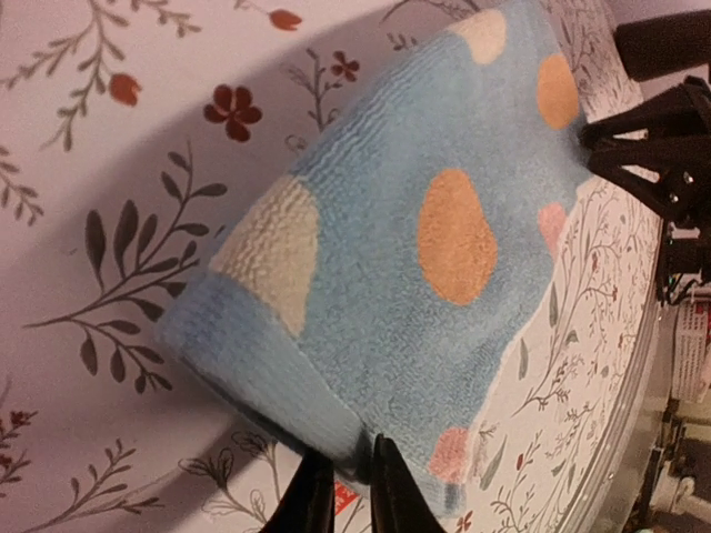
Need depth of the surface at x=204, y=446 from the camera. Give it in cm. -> 9.0 centimetres.
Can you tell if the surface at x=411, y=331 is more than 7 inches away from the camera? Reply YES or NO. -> NO.
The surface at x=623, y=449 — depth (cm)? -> 37.3 centimetres.
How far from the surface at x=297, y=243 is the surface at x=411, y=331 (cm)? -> 5.0 centimetres.
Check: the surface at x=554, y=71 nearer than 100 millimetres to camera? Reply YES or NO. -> NO.
